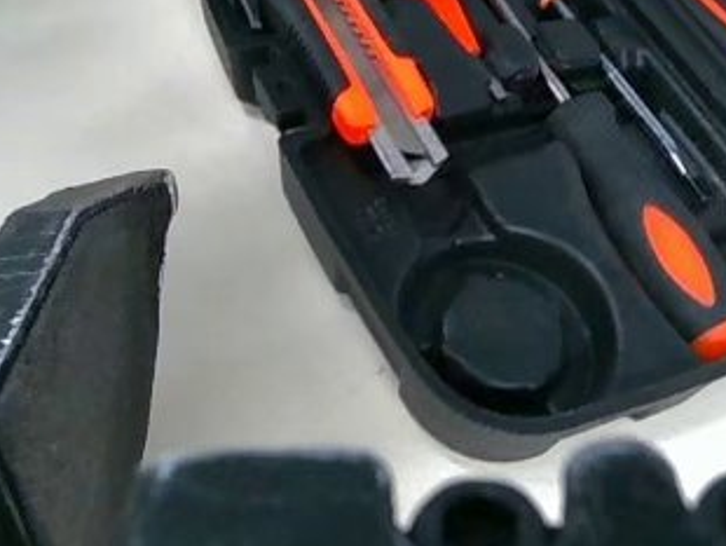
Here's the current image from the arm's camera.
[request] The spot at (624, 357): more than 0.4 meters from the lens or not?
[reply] no
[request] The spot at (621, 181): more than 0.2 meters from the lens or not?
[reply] yes
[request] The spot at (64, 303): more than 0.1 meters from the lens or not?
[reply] no
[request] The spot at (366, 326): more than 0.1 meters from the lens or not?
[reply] yes
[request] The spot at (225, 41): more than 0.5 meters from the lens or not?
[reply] no
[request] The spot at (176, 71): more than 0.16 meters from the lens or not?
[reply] yes
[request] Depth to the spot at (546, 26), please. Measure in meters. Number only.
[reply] 0.288
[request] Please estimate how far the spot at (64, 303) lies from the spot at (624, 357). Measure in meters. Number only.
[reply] 0.181
